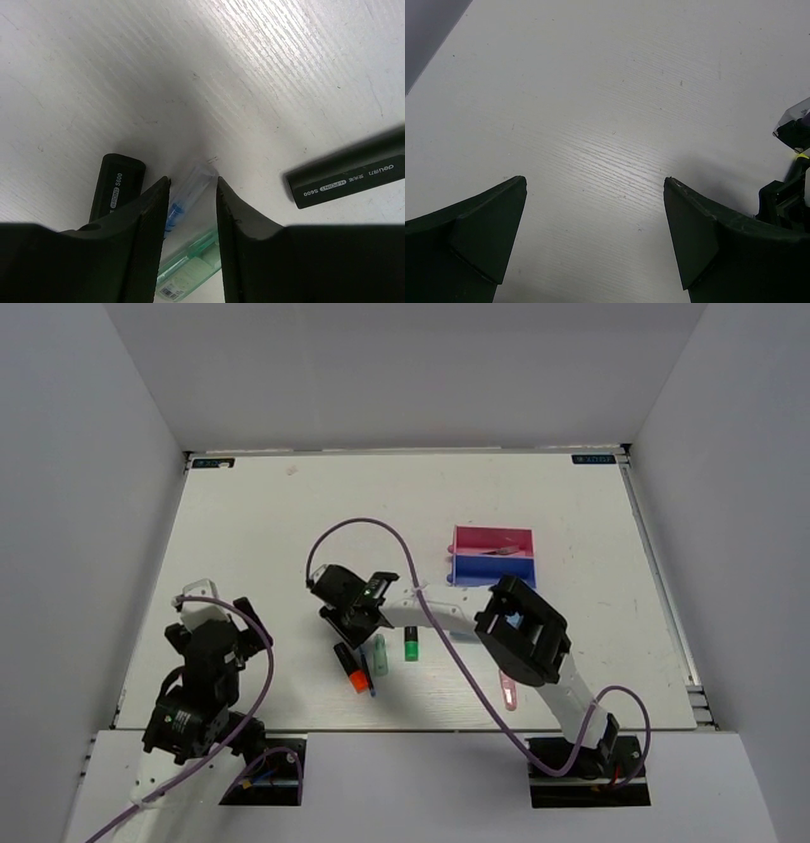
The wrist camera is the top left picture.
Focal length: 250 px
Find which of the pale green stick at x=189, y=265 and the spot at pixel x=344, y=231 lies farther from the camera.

The pale green stick at x=189, y=265, I'd say.

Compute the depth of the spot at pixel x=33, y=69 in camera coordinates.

The depth is 0.122 metres.

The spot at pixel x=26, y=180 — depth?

Its depth is about 0.149 metres.

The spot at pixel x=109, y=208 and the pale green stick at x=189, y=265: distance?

Best guess: 0.071 metres.

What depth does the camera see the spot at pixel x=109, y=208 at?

Roughly 0.142 metres.

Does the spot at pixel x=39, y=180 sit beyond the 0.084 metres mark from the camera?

yes

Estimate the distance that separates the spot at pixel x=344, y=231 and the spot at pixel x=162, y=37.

About 0.112 metres apart.

